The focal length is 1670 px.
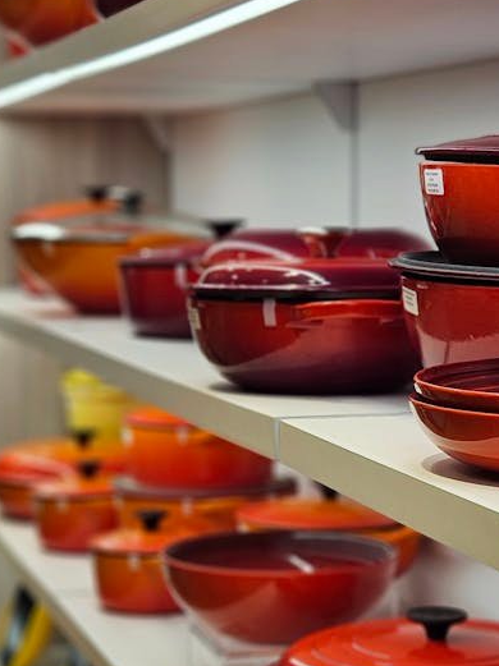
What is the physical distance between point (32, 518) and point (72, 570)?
0.38 meters

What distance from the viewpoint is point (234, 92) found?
261cm

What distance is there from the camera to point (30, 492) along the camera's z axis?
2.94 m

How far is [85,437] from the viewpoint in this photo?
10.0 ft

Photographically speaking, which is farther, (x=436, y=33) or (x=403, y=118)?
(x=403, y=118)

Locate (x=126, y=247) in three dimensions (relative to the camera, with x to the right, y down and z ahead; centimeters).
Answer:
(-19, -13, 267)

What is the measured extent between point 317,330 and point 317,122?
107 centimetres

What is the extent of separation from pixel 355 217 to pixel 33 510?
0.95 metres

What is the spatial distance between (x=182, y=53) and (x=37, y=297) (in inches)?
48.4

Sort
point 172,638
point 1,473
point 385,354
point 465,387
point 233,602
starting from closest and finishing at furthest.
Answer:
point 465,387 < point 385,354 < point 233,602 < point 172,638 < point 1,473

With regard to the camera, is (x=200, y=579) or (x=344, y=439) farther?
(x=200, y=579)

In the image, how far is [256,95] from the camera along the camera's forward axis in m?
2.66

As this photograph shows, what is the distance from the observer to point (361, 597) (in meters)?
1.82

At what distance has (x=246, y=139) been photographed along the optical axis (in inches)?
113

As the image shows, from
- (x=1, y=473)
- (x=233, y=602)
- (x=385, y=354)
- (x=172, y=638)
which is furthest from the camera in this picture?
(x=1, y=473)

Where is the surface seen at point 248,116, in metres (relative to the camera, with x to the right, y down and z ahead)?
(0.00, -0.36, 2.85)

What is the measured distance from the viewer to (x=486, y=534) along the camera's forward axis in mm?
894

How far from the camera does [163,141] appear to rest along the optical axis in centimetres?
347

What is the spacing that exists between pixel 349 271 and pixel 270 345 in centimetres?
10

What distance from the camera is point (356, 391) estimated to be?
1.47 meters

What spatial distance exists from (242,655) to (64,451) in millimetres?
1293

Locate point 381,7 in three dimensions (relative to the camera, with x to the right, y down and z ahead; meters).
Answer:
(0.11, -0.26, 1.38)

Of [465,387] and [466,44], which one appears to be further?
[466,44]
